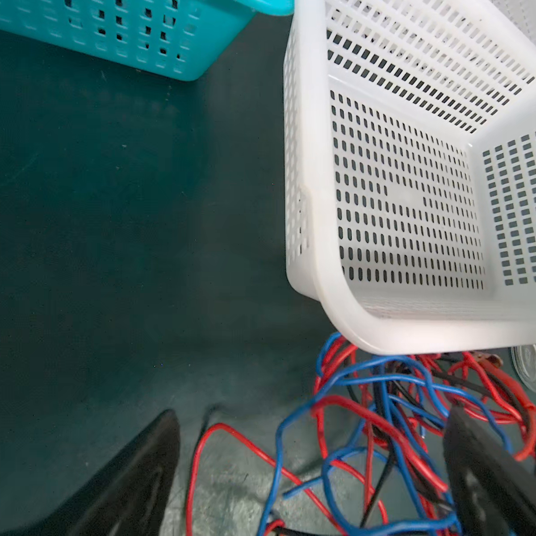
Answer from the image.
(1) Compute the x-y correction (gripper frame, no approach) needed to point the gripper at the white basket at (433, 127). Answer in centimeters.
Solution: Right: 15.2cm and up: 5.7cm
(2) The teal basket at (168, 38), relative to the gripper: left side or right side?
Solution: Left
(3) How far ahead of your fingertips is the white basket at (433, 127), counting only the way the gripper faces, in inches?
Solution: 12.7in
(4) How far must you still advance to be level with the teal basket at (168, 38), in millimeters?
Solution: 141mm
